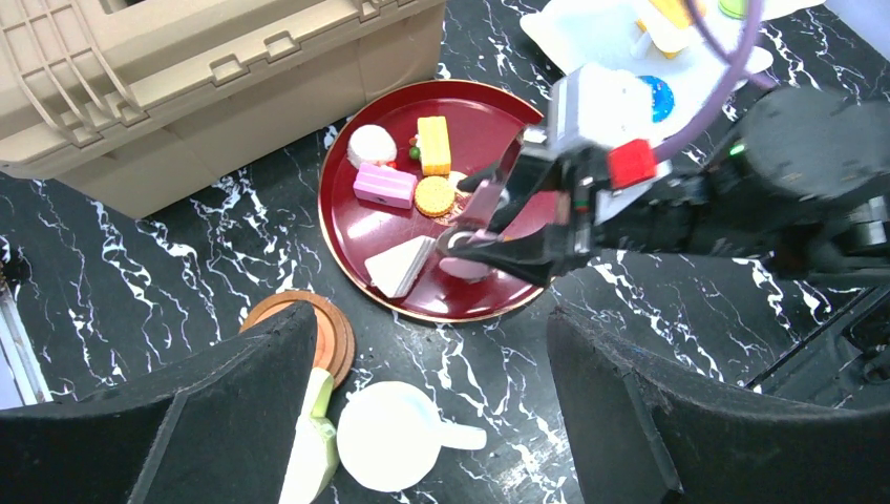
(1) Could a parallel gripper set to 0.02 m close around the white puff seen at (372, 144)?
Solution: no
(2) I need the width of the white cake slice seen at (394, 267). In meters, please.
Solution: It measures about 0.043 m.
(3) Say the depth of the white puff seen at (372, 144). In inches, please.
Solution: That's 20.8 in.
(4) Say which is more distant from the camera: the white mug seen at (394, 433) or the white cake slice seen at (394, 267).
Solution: That's the white cake slice.
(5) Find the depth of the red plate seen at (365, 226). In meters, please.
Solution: I'd say 0.525 m.
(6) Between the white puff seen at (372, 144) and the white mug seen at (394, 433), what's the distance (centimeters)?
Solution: They're about 31.7 cm apart.
